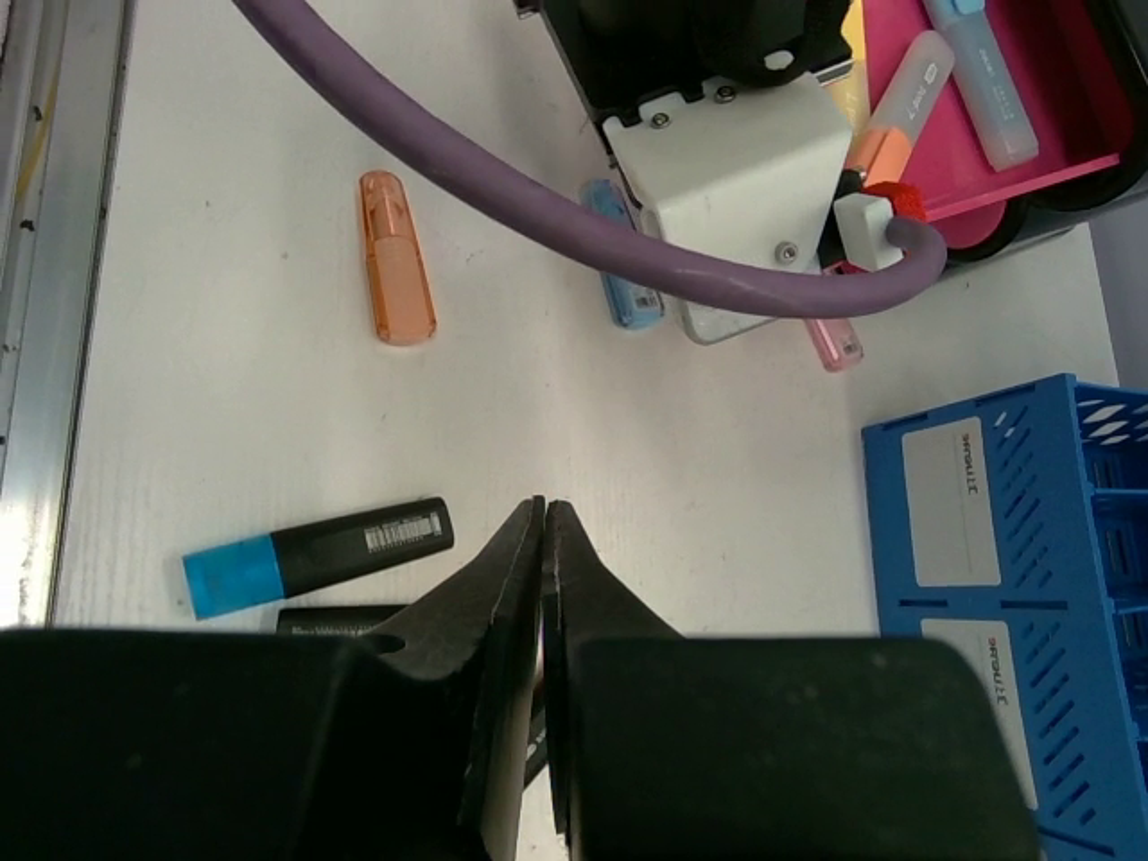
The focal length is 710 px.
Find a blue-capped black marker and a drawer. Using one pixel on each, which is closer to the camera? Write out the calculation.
Blue-capped black marker: pixel (323, 553), depth ≈ 28.3 cm
Drawer: pixel (1041, 108), depth ≈ 33.4 cm
Comparison: 28.3 < 33.4
Answer: blue-capped black marker
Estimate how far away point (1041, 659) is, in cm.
32.5
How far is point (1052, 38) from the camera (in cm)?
32.9
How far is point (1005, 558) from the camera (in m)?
0.344
